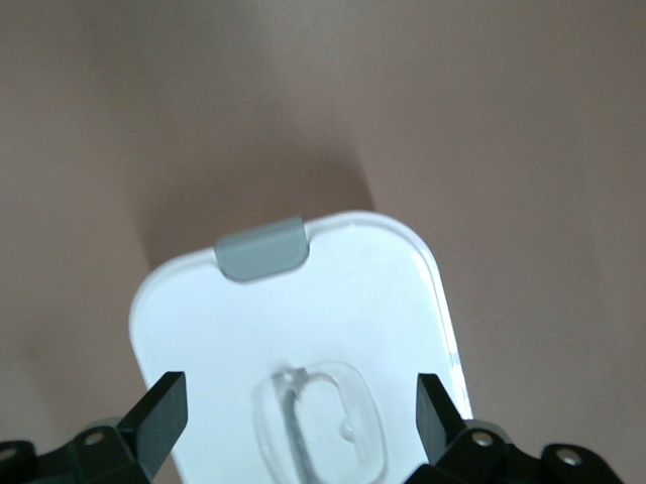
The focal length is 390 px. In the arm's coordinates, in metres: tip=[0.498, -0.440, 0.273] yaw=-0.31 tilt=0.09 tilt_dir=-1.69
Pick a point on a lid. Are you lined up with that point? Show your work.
Lid: at (301, 328)
Where the gripper would land: (309, 303)
Error right in the image ≈ -0.007 m
Error up in the image ≈ -0.019 m
Image right, in the arm's axes = (cos(yaw), sin(yaw)) = (cos(-0.31), sin(-0.31)) = (0.952, -0.305)
Image up, in the arm's axes = (-sin(yaw), cos(yaw)) = (0.305, 0.952)
Move = error right × image right + error up × image up = -0.007 × (0.952, -0.305) + (-0.019) × (0.305, 0.952) = (-0.012, -0.016) m
Target = tip + move = (0.498, -0.440) + (-0.012, -0.016) = (0.486, -0.456) m
Length of the move = √((-0.012)² + (-0.016)²) = 0.02000 m
Lined up (within 0.02 m)? 0.02000 ≥ 0.02, so no
